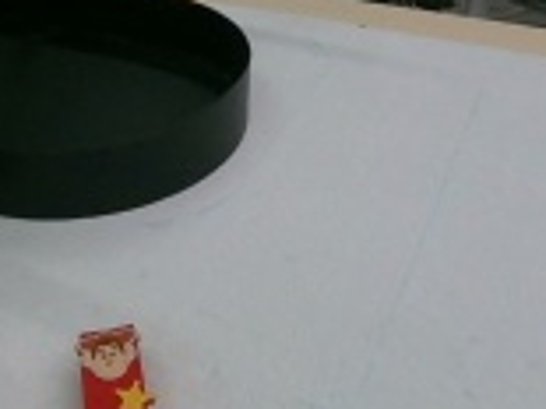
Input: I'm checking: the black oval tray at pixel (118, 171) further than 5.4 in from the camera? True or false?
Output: True
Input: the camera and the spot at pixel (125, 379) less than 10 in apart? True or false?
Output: True
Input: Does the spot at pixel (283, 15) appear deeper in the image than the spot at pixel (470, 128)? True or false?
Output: True
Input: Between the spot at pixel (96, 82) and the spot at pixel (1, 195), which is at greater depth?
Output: The spot at pixel (96, 82)
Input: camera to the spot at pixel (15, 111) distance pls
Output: 13.4 in
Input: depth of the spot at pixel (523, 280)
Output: 10.3 in
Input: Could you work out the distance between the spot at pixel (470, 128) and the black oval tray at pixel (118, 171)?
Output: 6.1 in
